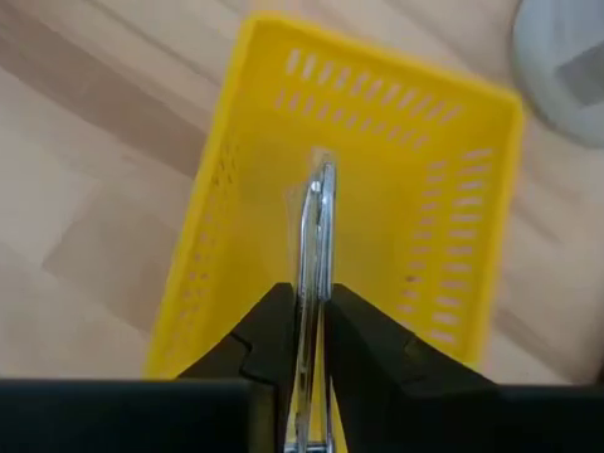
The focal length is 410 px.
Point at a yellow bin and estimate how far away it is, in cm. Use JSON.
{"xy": [415, 126], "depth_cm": 18.0}
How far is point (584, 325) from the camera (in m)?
0.217
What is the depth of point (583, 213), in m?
0.222
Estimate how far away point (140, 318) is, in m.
0.185
